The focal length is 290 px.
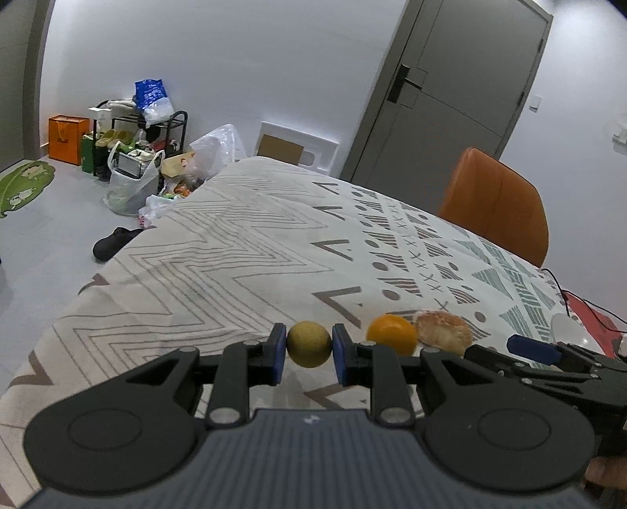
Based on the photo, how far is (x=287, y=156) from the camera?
156.0 cm

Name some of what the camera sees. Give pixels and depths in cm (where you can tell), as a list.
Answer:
- patterned tablecloth [234,255]: 24.2 cm
- dark shoe [114,243]: 108.1 cm
- shoe rack [156,129]: 141.8 cm
- black cable [555,278]
- small yellow-green round fruit [309,343]: 12.9 cm

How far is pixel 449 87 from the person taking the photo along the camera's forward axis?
1278 millimetres

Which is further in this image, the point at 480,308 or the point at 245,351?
the point at 480,308

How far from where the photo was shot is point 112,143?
4.462ft

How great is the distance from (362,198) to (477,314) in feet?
0.810

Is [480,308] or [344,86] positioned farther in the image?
[344,86]

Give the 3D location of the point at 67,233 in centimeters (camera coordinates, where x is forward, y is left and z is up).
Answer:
(108.2, 122.9, 14.1)

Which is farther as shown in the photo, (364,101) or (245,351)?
(364,101)

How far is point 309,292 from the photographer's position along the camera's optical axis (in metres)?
0.232

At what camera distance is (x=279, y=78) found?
1.359 m

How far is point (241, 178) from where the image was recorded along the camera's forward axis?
372 millimetres

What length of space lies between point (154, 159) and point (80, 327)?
140.6cm

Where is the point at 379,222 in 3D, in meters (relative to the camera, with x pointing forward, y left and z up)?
(0.391, -0.094, 0.053)

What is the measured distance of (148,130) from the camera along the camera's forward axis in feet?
4.611

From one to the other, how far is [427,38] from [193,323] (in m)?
1.724

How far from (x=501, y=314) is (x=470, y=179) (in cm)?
48.6

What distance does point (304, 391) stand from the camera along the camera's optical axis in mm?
166
